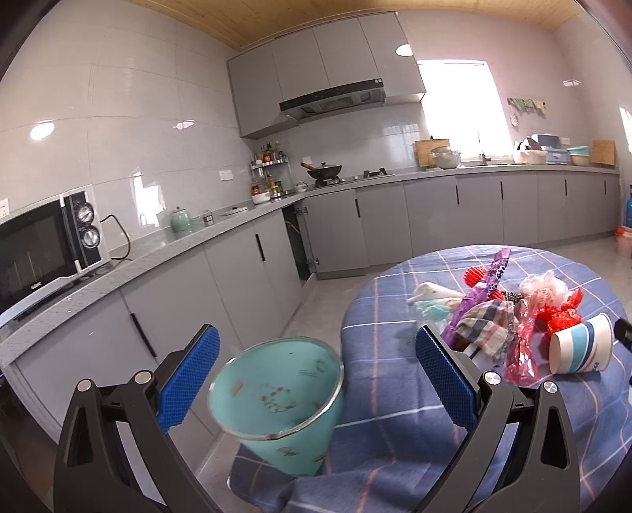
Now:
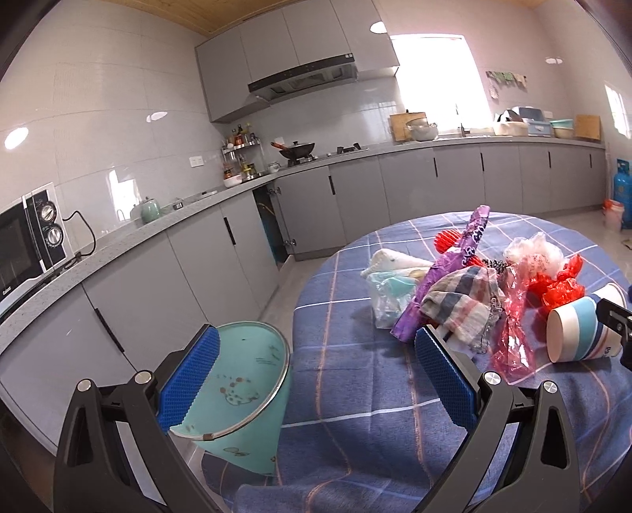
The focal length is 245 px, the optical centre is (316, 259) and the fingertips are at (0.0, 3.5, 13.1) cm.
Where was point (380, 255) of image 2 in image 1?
[424, 287]
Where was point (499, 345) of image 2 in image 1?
[512, 360]
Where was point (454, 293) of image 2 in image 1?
[482, 320]
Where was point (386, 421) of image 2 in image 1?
[430, 415]
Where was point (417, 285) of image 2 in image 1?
[451, 312]
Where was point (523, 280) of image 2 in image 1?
[533, 309]
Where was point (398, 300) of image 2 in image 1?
[436, 323]
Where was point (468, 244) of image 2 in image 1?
[492, 280]
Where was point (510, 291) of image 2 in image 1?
[522, 318]
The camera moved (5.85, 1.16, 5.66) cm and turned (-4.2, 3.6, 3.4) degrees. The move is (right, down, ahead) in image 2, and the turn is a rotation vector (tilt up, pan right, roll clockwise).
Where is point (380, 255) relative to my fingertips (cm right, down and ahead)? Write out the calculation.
In image 1: (424, 287)
Lens distortion: too large to triangulate
Estimated depth ≈ 26.6 cm
Right of the camera ≈ 7.1 cm
Down from the camera ≈ -0.4 cm
Offset = (right, down, depth) - fingertips = (7.1, -0.4, 26.6) - (0.0, 3.5, 13.1) = (7.1, -3.9, 13.5) cm
If I closed now, would that point be between the fingertips? no
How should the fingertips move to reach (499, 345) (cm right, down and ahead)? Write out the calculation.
In image 1: (512, 360)
Lens distortion: too large to triangulate
Estimated depth ≈ 17.6 cm
Right of the camera ≈ 17.7 cm
Down from the camera ≈ 8.3 cm
Offset = (right, down, depth) - fingertips = (17.7, 8.3, 17.6) - (0.0, 3.5, 13.1) = (17.7, 4.8, 4.5) cm
If I closed now, would that point be between the fingertips? no
